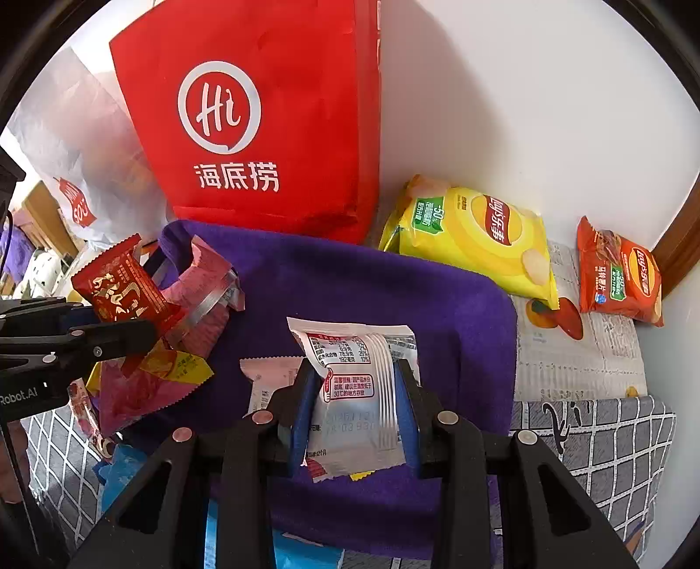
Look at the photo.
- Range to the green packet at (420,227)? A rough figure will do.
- green packet not visible
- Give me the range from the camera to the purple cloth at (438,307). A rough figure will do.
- about 21 centimetres
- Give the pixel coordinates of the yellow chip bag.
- (473,237)
